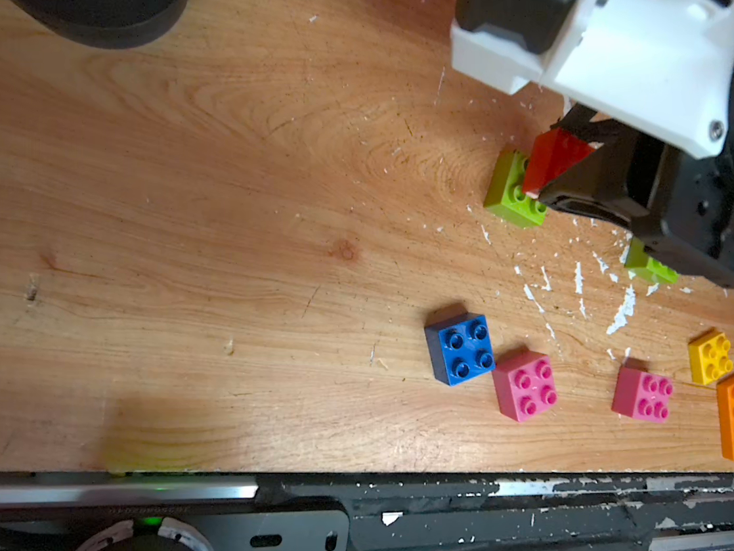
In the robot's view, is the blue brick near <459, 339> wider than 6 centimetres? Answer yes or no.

No

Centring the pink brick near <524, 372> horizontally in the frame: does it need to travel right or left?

left

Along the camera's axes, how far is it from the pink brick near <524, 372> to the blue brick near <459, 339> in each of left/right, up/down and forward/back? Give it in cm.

left by 4.1, up by 1.9 and back by 1.6

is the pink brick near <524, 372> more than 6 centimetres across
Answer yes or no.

No

